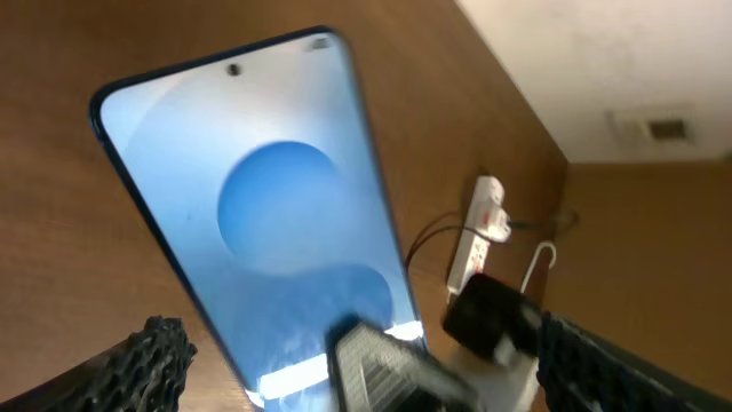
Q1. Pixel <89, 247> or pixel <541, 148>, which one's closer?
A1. pixel <89, 247>

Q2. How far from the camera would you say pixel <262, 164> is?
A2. 115 millimetres

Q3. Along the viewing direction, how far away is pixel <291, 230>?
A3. 125 millimetres

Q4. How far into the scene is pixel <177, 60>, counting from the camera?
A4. 302 millimetres

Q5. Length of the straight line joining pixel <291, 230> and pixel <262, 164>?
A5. 24 millimetres

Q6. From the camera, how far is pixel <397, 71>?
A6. 485 millimetres

